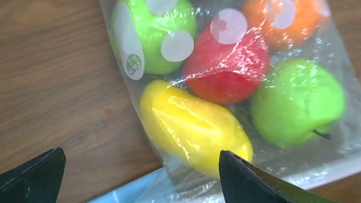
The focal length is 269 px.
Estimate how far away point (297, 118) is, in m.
0.217
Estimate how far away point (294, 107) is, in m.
0.216
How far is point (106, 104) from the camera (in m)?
0.286
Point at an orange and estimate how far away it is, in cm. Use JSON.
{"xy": [282, 4], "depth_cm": 19.4}
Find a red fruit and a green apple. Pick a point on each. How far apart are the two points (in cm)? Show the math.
Red fruit: pixel (227, 72), depth ≈ 20.2 cm
Green apple: pixel (295, 99), depth ≈ 21.4 cm
Offset across the image ≈ 6.2 cm
Depth offset = 21.4 − 20.2 = 1.2 cm
Total distance = √(offset across the image² + depth offset²) = √(6.2² + 1.2²) = 6.3 cm
